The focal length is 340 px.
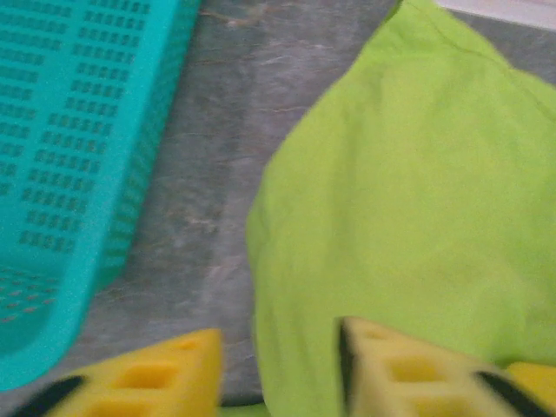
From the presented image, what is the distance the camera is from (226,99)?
26.3 centimetres

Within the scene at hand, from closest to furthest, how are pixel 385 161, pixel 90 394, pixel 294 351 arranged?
1. pixel 90 394
2. pixel 294 351
3. pixel 385 161

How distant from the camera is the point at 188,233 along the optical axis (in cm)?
24.6

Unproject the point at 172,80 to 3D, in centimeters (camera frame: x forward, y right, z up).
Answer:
(24.3, -7.2, 9.2)

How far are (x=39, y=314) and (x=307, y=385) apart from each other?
0.541 feet

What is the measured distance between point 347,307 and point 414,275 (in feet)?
0.171

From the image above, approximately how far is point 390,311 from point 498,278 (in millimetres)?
78

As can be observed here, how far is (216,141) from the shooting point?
10.14 inches

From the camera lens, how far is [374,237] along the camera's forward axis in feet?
0.791

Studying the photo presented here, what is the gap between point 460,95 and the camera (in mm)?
258

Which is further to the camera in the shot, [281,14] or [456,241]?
[281,14]

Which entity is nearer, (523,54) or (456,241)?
(456,241)

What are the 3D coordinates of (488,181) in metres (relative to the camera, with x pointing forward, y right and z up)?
(0.246, 0.156, 0.020)

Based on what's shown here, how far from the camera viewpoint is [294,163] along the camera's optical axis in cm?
25.2

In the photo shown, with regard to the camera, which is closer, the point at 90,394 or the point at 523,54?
the point at 90,394

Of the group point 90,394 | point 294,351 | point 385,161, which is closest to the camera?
point 90,394

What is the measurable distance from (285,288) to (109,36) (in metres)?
0.242

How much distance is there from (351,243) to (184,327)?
13.0 cm

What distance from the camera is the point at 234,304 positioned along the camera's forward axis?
0.776 ft

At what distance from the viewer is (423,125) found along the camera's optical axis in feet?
0.835

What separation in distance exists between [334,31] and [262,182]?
5.34 inches

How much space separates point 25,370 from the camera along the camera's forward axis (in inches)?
5.21

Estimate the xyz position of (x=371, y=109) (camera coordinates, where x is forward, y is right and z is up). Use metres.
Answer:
(0.258, 0.074, 0.076)
